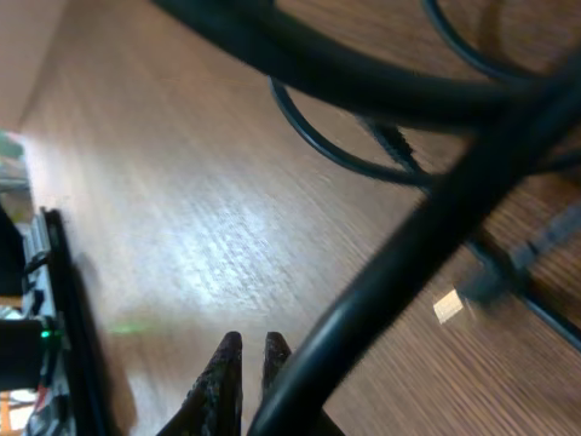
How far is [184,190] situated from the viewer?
0.992ft

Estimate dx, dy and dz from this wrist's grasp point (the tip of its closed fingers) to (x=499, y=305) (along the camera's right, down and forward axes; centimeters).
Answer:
(8.7, -0.2, 5.9)

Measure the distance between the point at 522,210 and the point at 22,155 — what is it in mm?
2650

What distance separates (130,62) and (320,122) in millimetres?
295

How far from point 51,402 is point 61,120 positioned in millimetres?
401

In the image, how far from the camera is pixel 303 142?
232mm

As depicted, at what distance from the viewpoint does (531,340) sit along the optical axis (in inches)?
5.73

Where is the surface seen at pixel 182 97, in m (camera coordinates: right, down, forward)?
(-0.094, -0.104, 0.331)

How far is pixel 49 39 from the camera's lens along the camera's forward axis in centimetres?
65.4

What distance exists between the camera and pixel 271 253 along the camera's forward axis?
9.11 inches

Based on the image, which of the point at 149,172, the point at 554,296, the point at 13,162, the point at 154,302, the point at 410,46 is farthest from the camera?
the point at 13,162

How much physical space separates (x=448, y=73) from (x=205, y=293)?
0.631 feet

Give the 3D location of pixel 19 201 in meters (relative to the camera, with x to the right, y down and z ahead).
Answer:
(-1.573, -0.095, 2.138)

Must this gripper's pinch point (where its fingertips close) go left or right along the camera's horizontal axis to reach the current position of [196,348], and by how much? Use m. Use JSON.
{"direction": "left", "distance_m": 0.054}

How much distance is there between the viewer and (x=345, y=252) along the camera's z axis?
20.0 cm

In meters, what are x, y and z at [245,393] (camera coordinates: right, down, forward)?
(-0.027, 0.101, 0.225)

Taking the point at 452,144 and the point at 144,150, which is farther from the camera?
the point at 144,150

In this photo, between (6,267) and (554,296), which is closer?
(554,296)

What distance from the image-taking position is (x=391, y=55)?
8.06 inches

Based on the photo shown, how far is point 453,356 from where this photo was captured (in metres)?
0.160

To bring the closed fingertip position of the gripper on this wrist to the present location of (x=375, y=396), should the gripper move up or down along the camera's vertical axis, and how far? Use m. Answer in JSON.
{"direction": "down", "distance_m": 0.044}

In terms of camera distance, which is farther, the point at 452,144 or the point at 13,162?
the point at 13,162

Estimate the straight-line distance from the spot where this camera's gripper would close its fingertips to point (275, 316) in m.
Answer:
0.129

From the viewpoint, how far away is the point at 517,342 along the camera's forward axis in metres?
0.148

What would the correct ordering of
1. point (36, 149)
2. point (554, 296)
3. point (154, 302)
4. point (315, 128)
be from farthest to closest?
point (36, 149), point (154, 302), point (315, 128), point (554, 296)

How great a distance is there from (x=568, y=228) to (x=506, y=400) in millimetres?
64

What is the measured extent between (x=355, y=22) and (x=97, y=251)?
31.8 centimetres
